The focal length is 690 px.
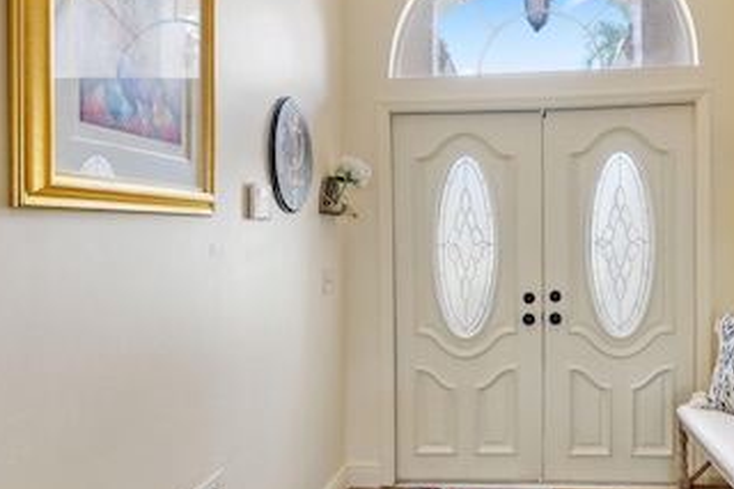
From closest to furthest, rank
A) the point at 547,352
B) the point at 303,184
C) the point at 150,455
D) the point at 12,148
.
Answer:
the point at 12,148
the point at 150,455
the point at 303,184
the point at 547,352

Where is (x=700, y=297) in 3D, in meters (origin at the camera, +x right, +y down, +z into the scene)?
(1.63, 0.26, 3.17)

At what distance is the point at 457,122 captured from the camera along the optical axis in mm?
3519

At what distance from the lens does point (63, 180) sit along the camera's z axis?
1446 mm

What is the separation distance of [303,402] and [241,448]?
2.14ft

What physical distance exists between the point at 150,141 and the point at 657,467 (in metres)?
2.83

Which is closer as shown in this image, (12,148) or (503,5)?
(12,148)

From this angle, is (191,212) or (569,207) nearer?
(191,212)

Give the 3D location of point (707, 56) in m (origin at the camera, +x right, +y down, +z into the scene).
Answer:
(1.65, -0.92, 3.14)

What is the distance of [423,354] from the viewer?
11.8 feet

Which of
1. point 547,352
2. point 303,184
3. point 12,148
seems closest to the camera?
point 12,148

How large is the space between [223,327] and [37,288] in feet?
2.71

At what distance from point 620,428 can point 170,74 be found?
8.75 ft

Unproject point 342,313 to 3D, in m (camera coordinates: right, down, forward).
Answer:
(-0.10, 0.35, 3.56)

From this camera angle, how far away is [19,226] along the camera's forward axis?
139 centimetres

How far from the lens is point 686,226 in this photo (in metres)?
3.22

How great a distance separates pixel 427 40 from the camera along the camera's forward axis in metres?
3.58

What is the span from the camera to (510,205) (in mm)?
3466

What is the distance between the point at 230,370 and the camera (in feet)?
7.45

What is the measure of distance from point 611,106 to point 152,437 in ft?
8.34

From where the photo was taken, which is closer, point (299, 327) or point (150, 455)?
point (150, 455)

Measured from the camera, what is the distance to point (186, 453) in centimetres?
200

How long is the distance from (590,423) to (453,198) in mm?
1344
